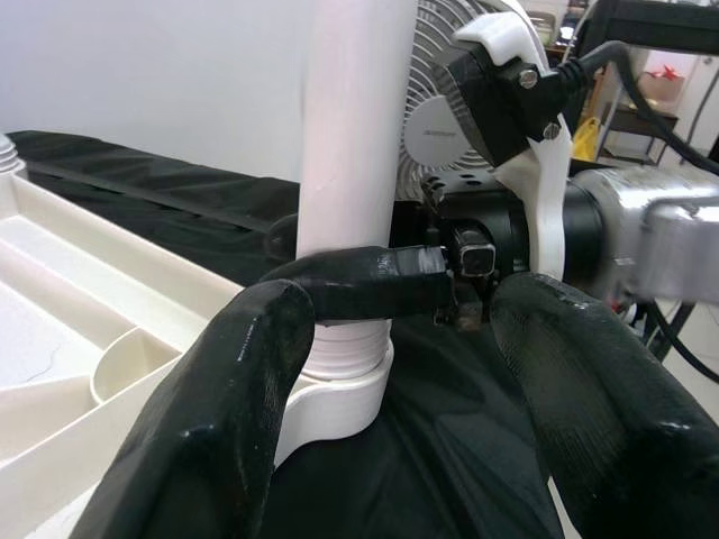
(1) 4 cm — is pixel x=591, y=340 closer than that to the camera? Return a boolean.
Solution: False
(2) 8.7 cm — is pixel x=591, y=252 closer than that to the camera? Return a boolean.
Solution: False
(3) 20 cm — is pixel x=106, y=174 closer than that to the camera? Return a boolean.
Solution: False
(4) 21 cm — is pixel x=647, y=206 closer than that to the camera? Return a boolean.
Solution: True
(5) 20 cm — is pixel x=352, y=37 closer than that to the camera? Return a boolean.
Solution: True
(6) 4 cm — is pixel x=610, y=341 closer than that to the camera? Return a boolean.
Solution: False
